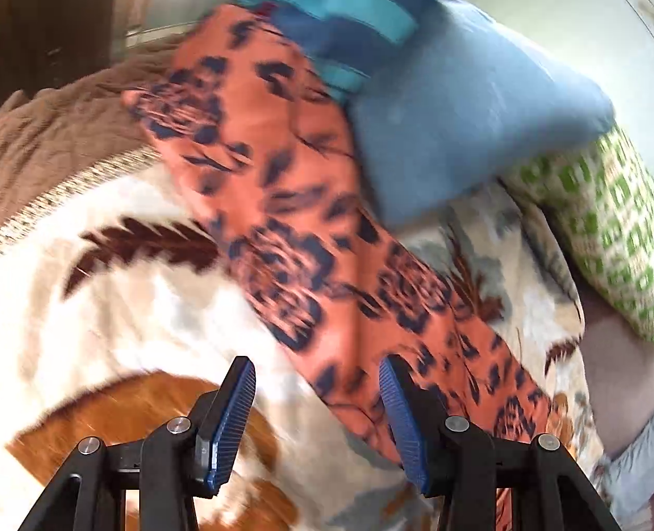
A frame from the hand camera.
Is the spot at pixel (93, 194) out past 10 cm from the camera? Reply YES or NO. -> YES
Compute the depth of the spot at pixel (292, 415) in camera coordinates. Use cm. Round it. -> From where the picture was taken, the spot at pixel (292, 415) is about 19 cm away.
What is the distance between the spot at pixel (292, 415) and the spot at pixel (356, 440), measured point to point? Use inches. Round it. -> The 3D distance between the spot at pixel (292, 415) and the spot at pixel (356, 440) comes to 2 in.
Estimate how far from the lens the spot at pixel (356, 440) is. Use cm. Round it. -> The depth of the spot at pixel (356, 440) is 21 cm.
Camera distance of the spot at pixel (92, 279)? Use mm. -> Relative to the camera, the spot at pixel (92, 279) sits at a depth of 143 mm.
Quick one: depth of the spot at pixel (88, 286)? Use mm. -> Seen from the camera, the spot at pixel (88, 286) lies at a depth of 141 mm.
